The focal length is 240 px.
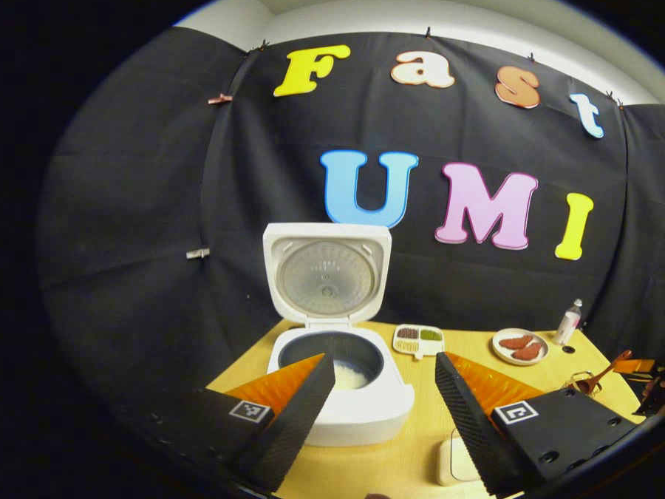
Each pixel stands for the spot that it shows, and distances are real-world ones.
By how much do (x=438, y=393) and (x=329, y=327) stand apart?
1.044ft

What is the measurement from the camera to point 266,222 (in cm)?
86.3

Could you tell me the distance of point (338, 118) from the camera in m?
0.719

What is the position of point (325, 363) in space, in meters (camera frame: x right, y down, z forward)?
(-0.008, 0.080, 0.132)

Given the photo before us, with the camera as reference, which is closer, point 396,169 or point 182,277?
point 396,169

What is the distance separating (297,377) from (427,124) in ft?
2.732

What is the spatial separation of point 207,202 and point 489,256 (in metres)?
1.081

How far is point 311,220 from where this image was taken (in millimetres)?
818

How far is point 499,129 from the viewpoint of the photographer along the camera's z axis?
21.62 inches

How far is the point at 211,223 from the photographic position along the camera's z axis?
2.882 ft

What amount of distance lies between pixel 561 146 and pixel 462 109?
0.391m

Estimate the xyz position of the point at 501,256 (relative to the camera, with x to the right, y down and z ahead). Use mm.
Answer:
(556, 26, 640)

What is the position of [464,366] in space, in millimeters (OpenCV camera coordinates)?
(70, 76, 103)

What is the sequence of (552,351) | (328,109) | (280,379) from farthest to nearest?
(328,109), (552,351), (280,379)

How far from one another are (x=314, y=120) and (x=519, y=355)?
3.639 feet

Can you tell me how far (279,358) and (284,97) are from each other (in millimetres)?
984

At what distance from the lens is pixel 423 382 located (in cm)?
46.4

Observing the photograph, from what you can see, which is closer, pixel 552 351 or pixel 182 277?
pixel 552 351

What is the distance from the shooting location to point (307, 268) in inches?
17.83

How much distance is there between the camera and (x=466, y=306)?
718 mm

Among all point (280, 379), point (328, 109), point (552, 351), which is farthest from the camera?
point (328, 109)

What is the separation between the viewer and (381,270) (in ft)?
1.459
